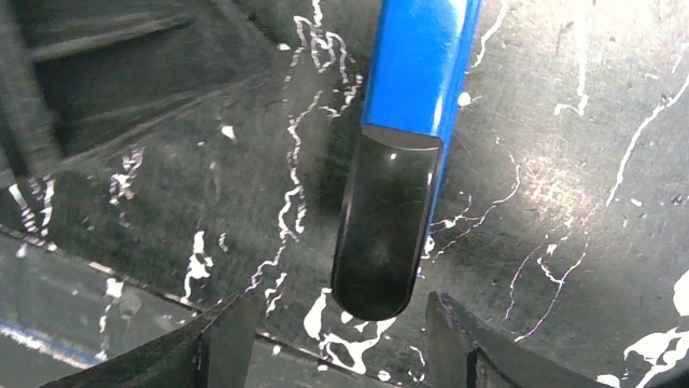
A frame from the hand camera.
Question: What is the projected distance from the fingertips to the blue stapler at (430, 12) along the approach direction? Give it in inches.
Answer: 1.8

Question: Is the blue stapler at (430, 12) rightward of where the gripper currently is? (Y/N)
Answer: Y

